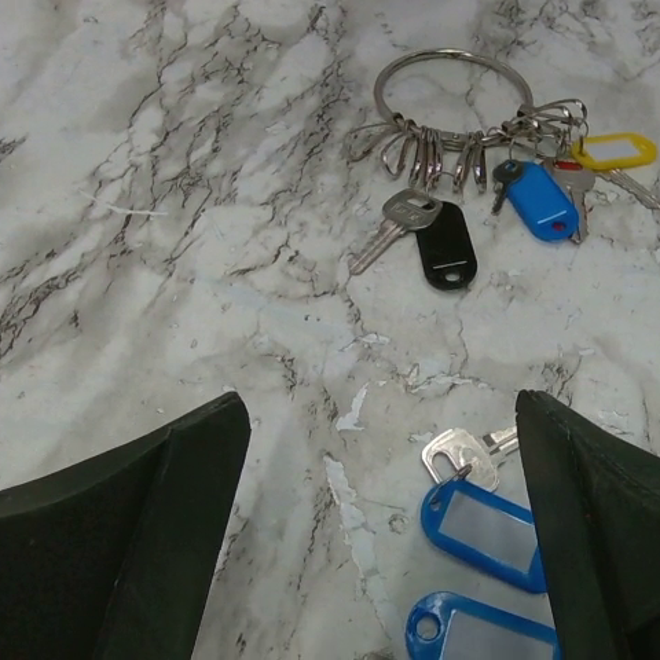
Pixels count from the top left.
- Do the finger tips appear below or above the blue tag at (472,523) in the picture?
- In the picture, the finger tips are above the blue tag at (472,523).
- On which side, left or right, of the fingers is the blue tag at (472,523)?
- Should be right.
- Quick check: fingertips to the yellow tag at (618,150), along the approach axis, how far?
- Around 16.2 cm forward.
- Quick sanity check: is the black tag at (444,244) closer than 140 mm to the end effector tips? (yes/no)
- yes
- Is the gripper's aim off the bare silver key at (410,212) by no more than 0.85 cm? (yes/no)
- no
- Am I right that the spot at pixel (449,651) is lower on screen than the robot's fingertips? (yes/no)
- Yes.
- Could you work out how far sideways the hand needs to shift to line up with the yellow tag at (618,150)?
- 11.4 cm right, roughly.
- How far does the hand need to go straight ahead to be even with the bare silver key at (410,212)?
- About 11.0 cm, forward only.
